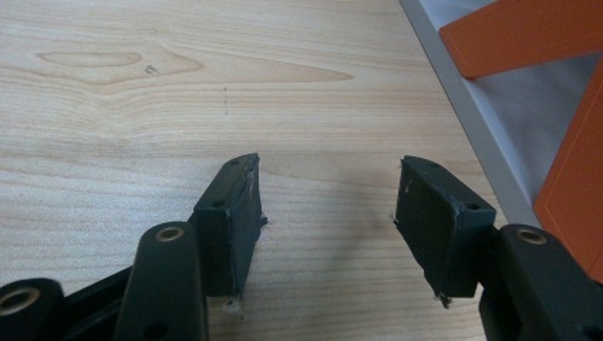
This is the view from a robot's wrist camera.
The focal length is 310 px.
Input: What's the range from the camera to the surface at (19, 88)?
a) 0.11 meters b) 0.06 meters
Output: a
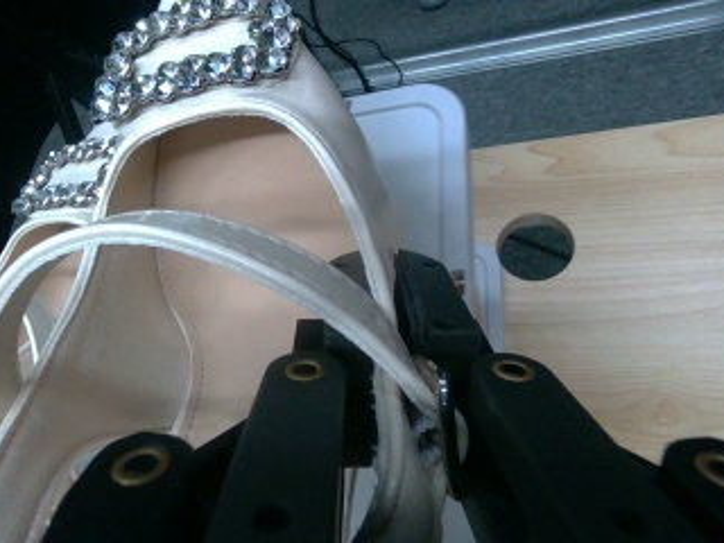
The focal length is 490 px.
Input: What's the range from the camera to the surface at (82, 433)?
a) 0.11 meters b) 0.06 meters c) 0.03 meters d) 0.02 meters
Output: a
